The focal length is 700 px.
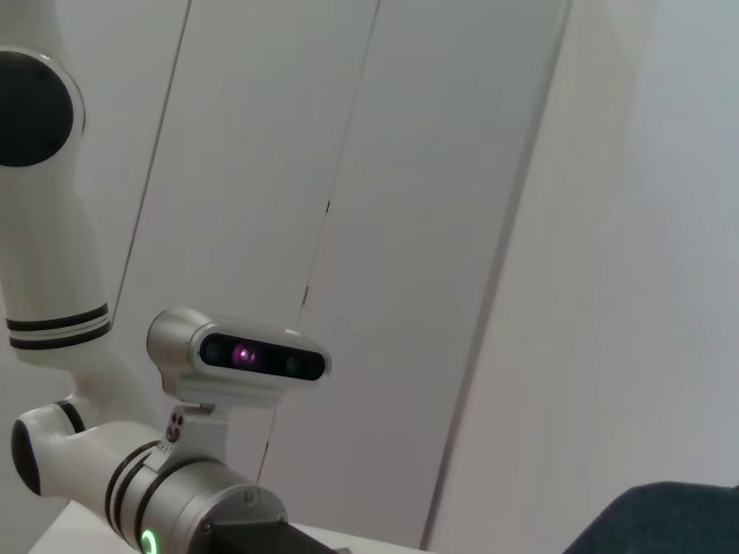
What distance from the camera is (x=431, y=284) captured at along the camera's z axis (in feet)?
4.815

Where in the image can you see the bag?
(682,519)

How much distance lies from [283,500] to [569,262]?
791mm

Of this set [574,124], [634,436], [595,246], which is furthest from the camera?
[574,124]

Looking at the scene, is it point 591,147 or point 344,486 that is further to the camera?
point 344,486

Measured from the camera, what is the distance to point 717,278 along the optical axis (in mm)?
757

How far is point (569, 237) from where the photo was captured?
114.7 cm

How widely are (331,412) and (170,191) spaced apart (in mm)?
567

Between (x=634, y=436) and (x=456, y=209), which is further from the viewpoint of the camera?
(x=456, y=209)

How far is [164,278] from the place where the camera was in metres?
1.440

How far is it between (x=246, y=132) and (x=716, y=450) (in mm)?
1065

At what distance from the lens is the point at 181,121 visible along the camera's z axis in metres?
1.425

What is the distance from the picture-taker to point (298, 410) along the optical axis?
146.8 cm

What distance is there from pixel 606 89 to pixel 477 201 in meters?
0.384

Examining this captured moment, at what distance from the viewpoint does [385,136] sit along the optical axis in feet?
4.774

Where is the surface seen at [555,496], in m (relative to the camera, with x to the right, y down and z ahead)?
(0.248, 0.302, 0.979)

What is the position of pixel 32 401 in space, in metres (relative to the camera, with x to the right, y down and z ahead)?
(-0.703, 0.247, 1.441)

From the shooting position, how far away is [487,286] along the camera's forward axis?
146.7cm
